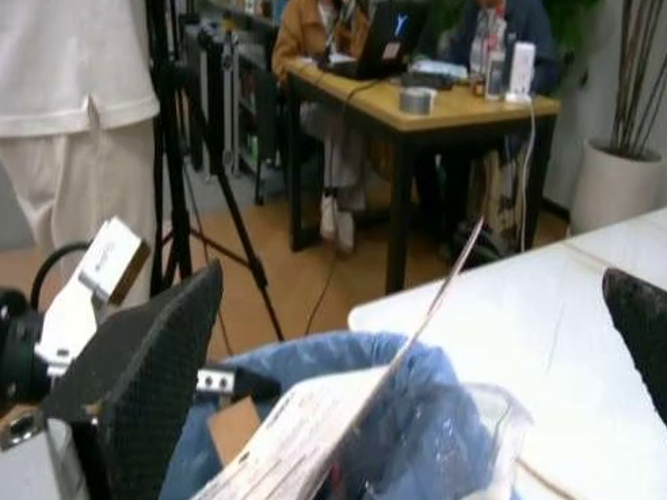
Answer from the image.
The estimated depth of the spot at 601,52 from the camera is 2.48m.
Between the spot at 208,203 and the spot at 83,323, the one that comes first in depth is the spot at 83,323.
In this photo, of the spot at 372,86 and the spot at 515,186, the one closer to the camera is the spot at 372,86.
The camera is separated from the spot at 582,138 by 2.65m.
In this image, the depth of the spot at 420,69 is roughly 1.87m.
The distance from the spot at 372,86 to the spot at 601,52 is 1.61m.
